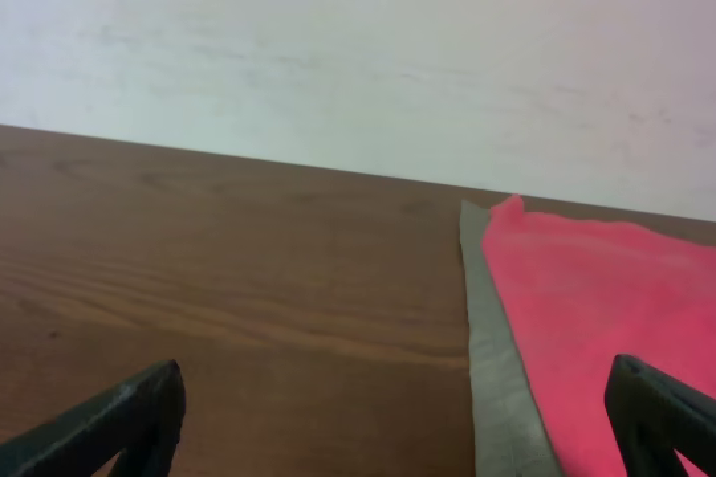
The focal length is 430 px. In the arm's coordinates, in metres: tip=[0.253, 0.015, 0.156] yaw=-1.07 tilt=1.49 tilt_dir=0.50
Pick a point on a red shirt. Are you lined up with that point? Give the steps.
Red shirt: pixel (607, 305)
Where the gripper would land, going straight down: below the image
Offset right in the image ≈ 0.191 m
Offset up in the image ≈ 0.220 m
Image right, in the arm's axes = (cos(yaw), sin(yaw)) = (cos(-1.07), sin(-1.07)) = (0.480, -0.877)
Image up, in the arm's axes = (-sin(yaw), cos(yaw)) = (0.877, 0.480)
Move = offset right * image right + offset up * image up = 0.191 * (0.480, -0.877) + 0.220 * (0.877, 0.480) = (0.285, -0.062) m
Target = tip + move = (0.253, 0.015) + (0.285, -0.062) = (0.538, -0.047) m
Length of the move = sqrt(0.285^2 + (-0.062)^2) = 0.292 m
Lined up (within 0.02 m)? 0.292 >= 0.02, so no
